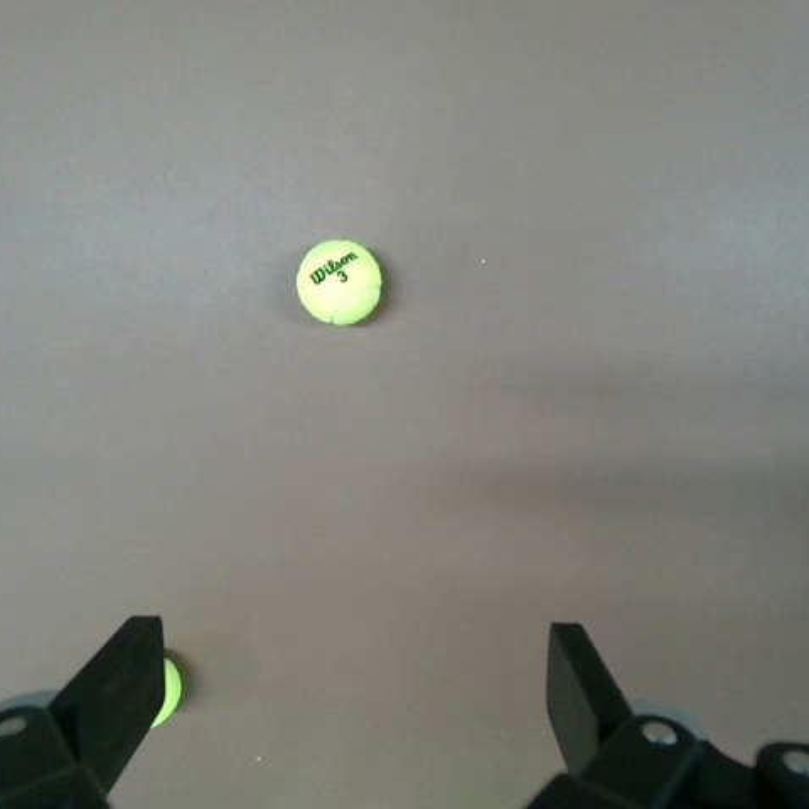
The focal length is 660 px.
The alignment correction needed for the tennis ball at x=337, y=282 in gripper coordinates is 4 cm to the left and 13 cm up.
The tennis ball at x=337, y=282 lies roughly 39 cm from the fingertips.
